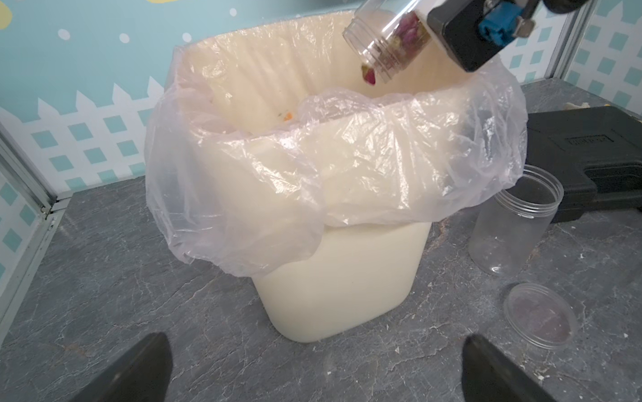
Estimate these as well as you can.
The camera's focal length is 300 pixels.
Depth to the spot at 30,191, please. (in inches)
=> 21.5 inches
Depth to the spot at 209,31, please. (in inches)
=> 19.9 inches
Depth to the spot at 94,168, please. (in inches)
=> 23.0 inches
